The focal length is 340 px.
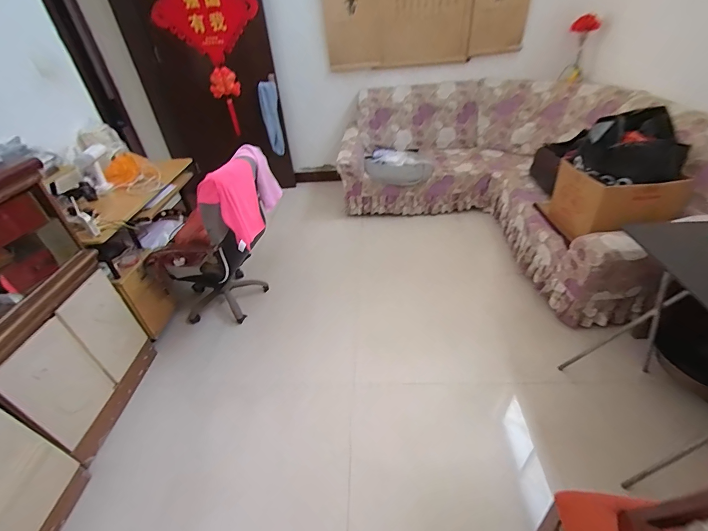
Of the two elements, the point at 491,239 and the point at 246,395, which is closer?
the point at 246,395

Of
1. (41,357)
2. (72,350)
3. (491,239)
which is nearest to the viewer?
(41,357)

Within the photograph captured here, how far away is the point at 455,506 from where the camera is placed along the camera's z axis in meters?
1.194

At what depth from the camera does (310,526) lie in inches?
48.70

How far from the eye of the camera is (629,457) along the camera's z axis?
5.172 ft

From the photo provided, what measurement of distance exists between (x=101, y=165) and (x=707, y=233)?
2.548 m

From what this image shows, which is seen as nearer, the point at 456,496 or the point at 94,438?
the point at 456,496

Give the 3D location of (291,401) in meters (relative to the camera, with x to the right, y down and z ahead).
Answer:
(-0.291, 0.634, 1.572)

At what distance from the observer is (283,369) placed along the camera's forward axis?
1671mm

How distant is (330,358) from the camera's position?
1.686 meters

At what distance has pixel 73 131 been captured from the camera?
1.733 meters

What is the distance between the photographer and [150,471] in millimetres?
1447

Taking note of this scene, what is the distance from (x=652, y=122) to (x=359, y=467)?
201.4 cm

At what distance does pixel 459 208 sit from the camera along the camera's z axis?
267.6cm

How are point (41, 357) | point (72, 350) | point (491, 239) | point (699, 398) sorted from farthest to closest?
point (491, 239) → point (699, 398) → point (72, 350) → point (41, 357)

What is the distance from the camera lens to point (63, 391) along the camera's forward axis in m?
1.230

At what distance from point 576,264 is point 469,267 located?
0.919m

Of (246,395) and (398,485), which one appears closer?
(398,485)

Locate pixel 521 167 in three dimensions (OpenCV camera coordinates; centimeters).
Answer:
(128.2, -75.0, 258.7)

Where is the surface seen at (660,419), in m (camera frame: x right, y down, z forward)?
(1.367, 0.686, 1.507)

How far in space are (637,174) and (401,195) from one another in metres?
1.446

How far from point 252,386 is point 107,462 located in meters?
0.652

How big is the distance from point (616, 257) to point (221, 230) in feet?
5.663
